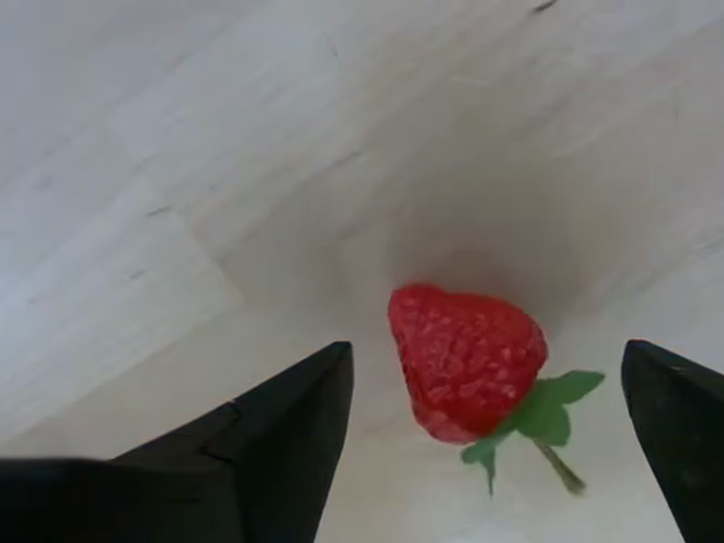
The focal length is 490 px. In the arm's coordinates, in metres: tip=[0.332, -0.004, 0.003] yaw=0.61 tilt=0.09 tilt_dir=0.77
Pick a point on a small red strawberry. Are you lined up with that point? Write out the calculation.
Small red strawberry: at (463, 362)
Going straight down, the gripper lands at: (476, 361)
Offset right in the image ≈ -0.004 m
Offset up in the image ≈ 0.006 m
Image right, in the arm's axes = (cos(yaw), sin(yaw)) = (cos(0.61), sin(0.61)) = (0.820, 0.573)
Image up, in the arm's axes = (-sin(yaw), cos(yaw)) = (-0.573, 0.820)
Move = offset right × image right + offset up × image up = -0.004 × (0.820, 0.573) + 0.006 × (-0.573, 0.820) = (-0.007, 0.003) m
Target = tip + move = (0.332, -0.004) + (-0.007, 0.003) = (0.325, -0.001) m
Distance to move = √((-0.007)² + 0.003²) = 0.008 m
Lined up (within 0.02 m)? 0.008 < 0.02, so yes
